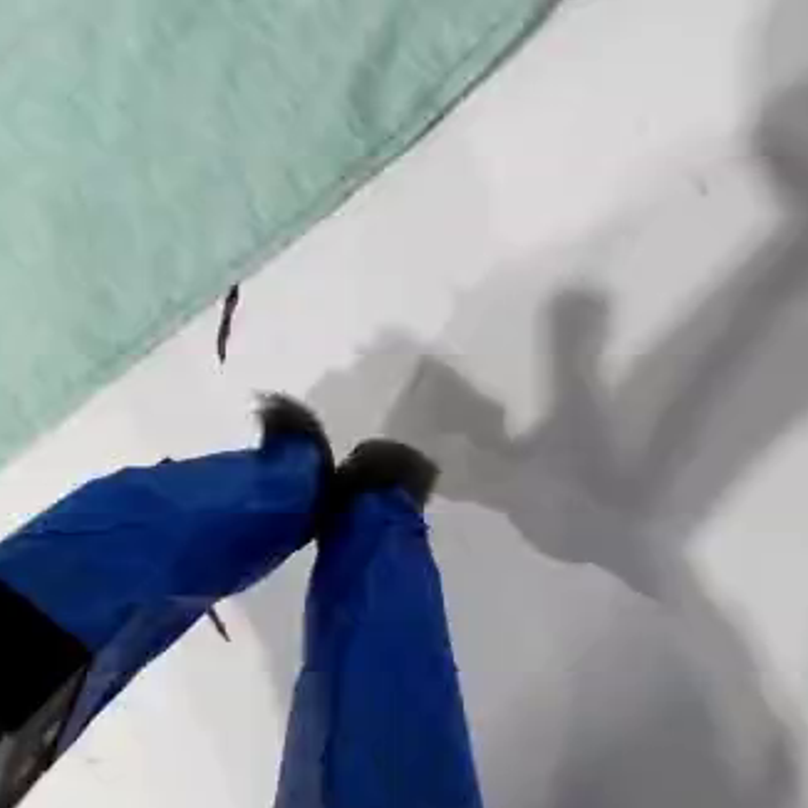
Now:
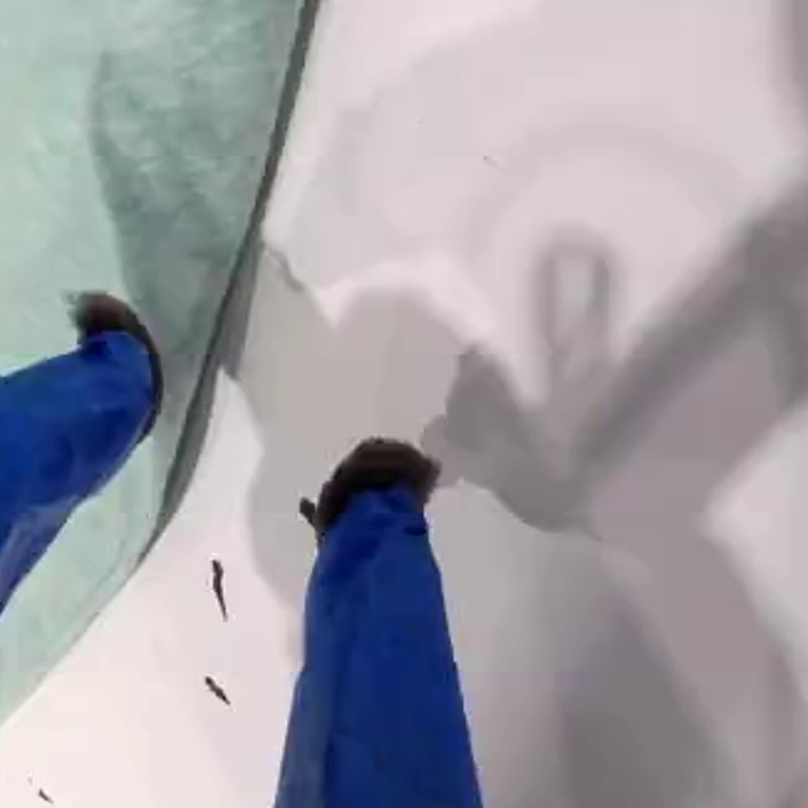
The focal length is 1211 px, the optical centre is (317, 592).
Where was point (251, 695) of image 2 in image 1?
[255, 669]
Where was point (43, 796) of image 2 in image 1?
out of view
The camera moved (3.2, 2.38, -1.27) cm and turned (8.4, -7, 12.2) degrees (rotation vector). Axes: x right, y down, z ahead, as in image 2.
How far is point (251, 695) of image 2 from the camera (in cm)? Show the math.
Same point in image 1: (255, 669)
Lens distortion: small
With the camera's turn undone = (255, 669) rotated by (-8.4, 7, -12.2) degrees = (440, 845)
Disparity in x = 440 − 251 = 189 px
Pixels from centre = 440 − 317 = 123 px
Depth = (focal length × move right − pixels from centre × move ahead) / disparity = (1211 × 3.2 − 123 × (-1.27)) / 189 = (3875.2 − (-156.21)) / 189 = 4031.41 / 189 = 21.3 cm
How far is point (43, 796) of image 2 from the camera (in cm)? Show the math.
Same point in image 1: out of view, so can't triangulate
Depth by eye ≈ 25.3 cm
